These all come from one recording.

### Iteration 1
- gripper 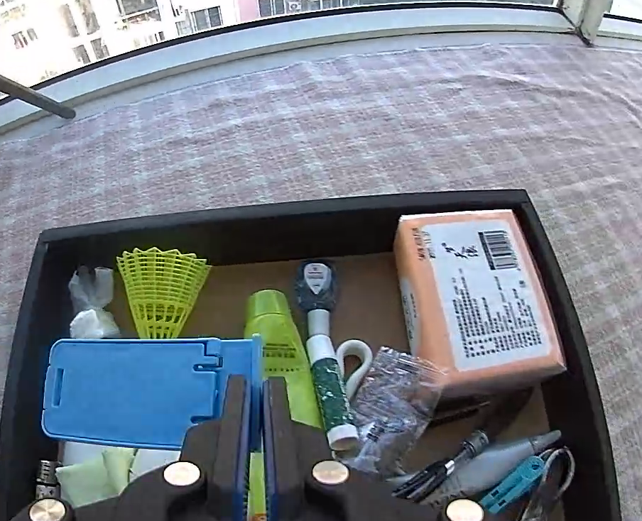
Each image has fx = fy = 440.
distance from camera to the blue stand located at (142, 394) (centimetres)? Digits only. 12.4
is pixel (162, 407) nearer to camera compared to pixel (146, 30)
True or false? true
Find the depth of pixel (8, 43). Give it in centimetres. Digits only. 34.9

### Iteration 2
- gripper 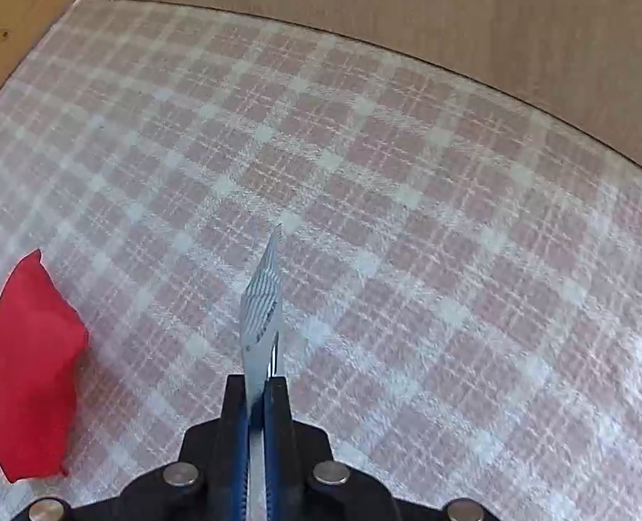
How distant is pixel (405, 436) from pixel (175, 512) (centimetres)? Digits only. 15.6
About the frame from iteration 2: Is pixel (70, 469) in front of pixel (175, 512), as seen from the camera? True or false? false
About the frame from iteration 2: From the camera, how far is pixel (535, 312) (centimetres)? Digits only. 20.3
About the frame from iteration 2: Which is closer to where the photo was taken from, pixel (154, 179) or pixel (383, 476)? pixel (383, 476)
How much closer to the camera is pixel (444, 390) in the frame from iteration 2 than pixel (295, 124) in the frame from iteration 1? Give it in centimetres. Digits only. 18.4
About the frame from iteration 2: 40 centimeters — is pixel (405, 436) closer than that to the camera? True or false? true
